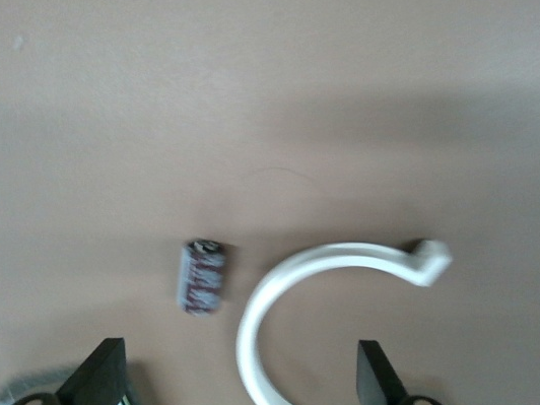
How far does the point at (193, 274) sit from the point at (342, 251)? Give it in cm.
approx 10 cm
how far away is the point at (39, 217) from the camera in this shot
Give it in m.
Depth: 0.30 m.
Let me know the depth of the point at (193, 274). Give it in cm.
The camera is 27 cm from the point at (193, 274).
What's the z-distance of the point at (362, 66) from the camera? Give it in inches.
Somewhere near 10 in.
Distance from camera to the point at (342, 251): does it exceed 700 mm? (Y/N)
N.
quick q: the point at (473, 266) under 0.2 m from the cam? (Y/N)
N.
